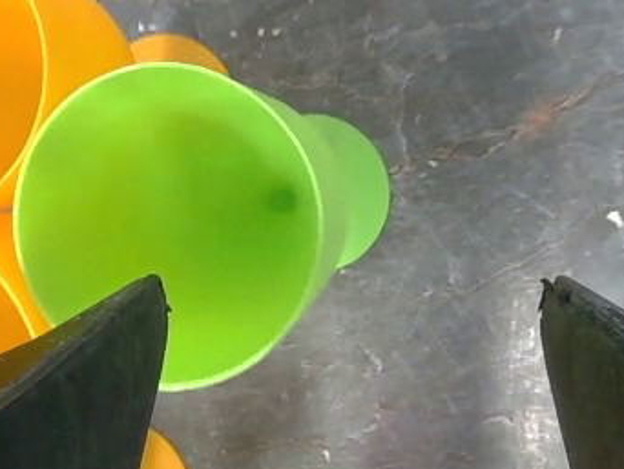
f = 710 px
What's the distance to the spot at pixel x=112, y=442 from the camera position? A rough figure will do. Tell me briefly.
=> Roughly 12 cm.
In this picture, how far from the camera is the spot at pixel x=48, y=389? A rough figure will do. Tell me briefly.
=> It's 10 cm away.
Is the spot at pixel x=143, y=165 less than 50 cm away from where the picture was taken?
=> Yes.
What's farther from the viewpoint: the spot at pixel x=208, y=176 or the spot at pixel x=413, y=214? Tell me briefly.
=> That's the spot at pixel x=413, y=214.
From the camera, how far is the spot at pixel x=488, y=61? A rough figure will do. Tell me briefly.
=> It's 32 cm away.
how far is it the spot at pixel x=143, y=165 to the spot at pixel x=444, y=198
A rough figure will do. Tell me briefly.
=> It comes to 15 cm.
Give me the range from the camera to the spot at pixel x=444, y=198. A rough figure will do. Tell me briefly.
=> Around 33 cm.
